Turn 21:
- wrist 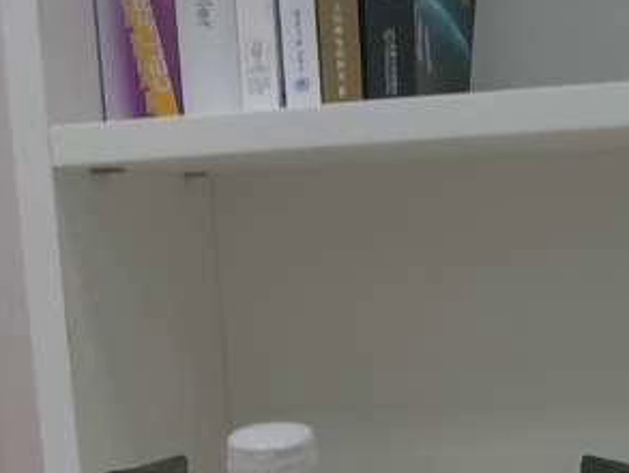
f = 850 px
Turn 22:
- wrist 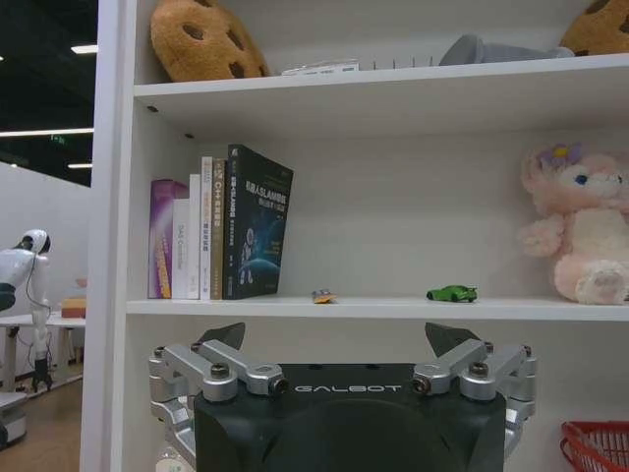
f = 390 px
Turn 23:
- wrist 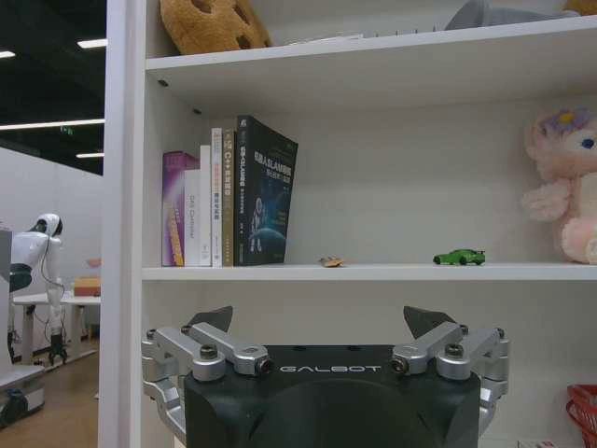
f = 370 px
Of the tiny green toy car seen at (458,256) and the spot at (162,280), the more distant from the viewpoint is the spot at (162,280).
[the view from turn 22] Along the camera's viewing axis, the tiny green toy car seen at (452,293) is 58 cm out.
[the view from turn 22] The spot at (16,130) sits 589 cm from the camera.
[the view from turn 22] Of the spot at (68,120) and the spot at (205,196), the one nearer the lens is the spot at (205,196).
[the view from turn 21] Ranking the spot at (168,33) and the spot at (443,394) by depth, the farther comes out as the spot at (443,394).
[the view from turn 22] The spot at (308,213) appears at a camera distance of 81 cm.
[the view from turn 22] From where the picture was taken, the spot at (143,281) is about 64 cm away.
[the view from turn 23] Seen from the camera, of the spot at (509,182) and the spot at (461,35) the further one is the spot at (509,182).
